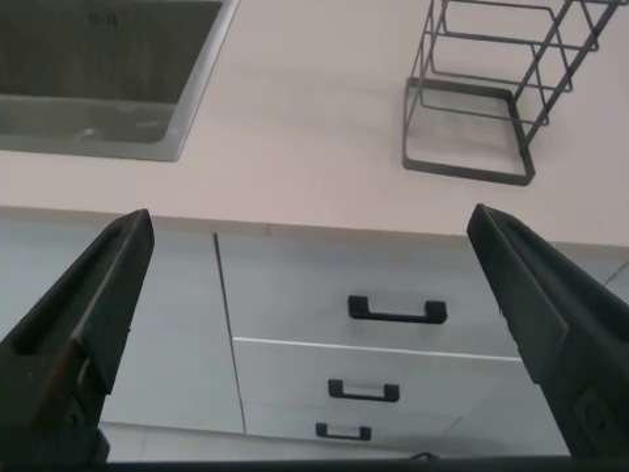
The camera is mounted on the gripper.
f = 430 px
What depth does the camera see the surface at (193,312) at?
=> 46.5 centimeters
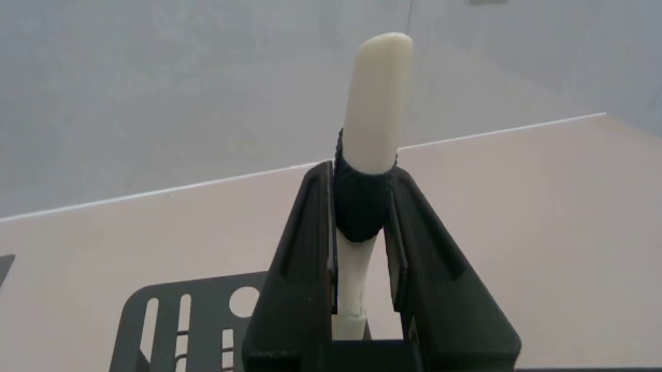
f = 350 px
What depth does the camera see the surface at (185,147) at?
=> 51.7 centimeters
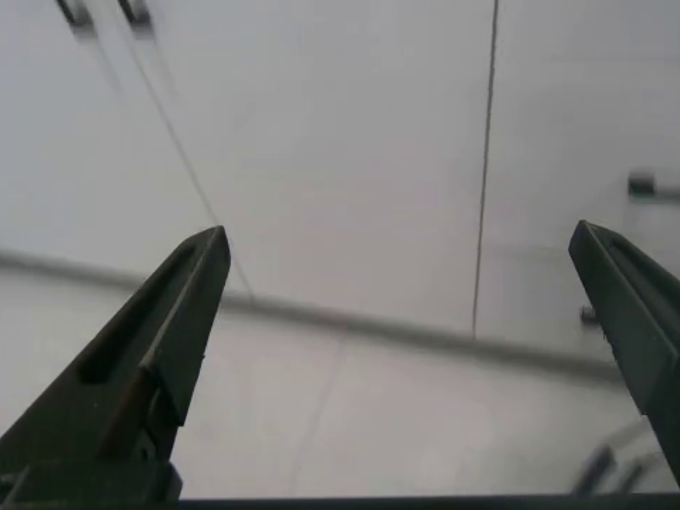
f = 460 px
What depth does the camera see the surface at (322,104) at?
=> 48.8 centimeters
